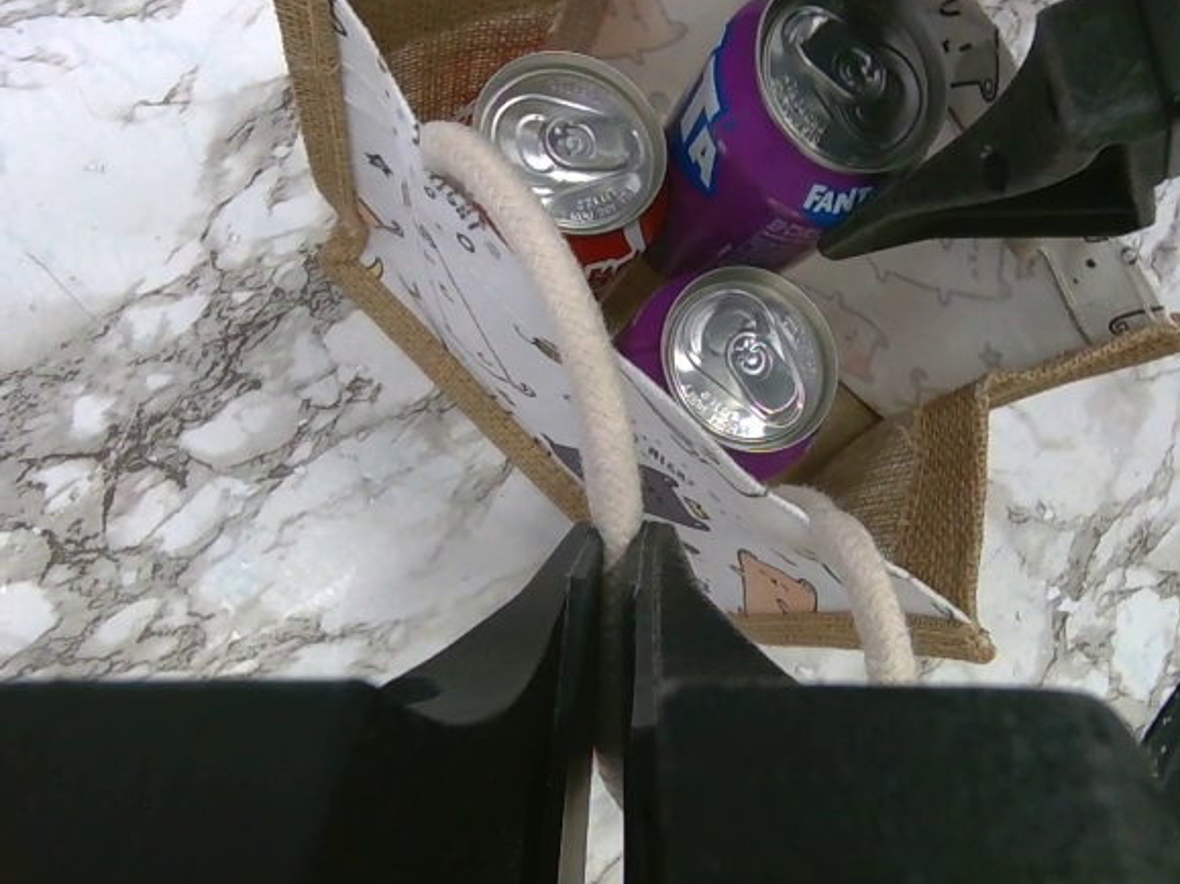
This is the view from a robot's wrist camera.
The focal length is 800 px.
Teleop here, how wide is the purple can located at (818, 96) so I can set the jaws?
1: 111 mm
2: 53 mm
2
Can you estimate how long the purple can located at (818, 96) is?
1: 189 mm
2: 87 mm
2
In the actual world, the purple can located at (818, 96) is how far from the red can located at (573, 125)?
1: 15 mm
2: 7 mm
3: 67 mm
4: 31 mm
3
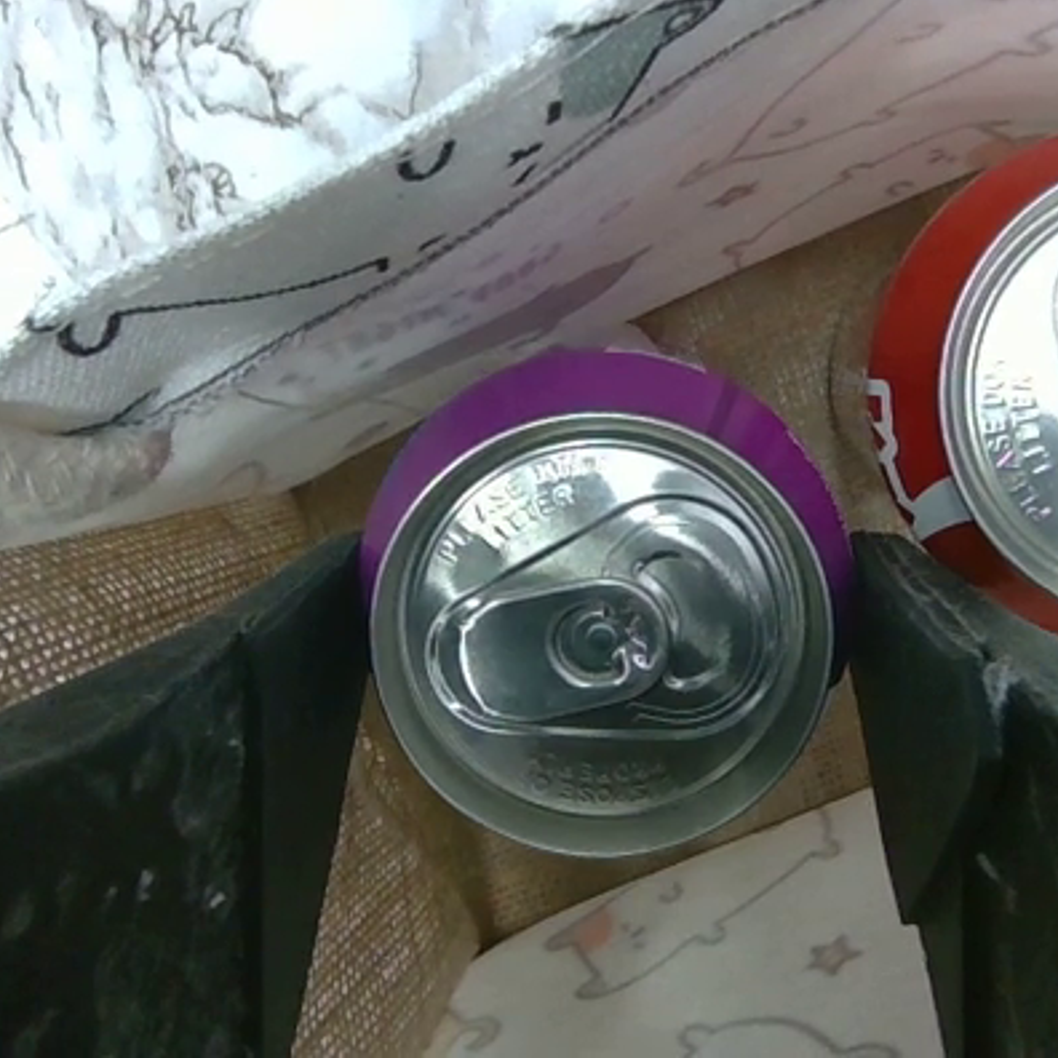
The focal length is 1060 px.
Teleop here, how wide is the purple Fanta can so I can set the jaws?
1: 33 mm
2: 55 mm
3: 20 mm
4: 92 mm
2
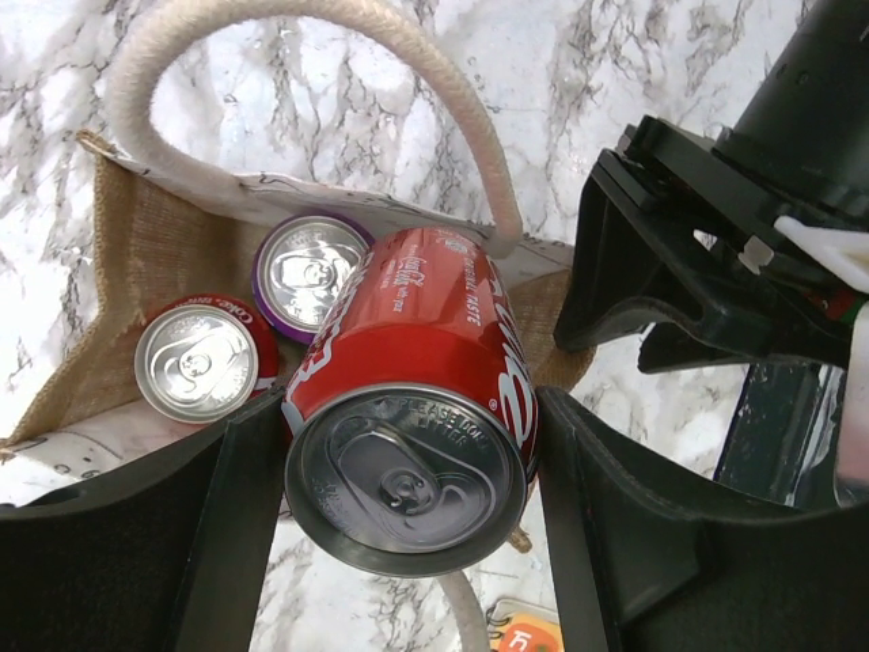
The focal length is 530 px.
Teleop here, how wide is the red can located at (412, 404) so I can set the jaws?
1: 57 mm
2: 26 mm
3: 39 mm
1
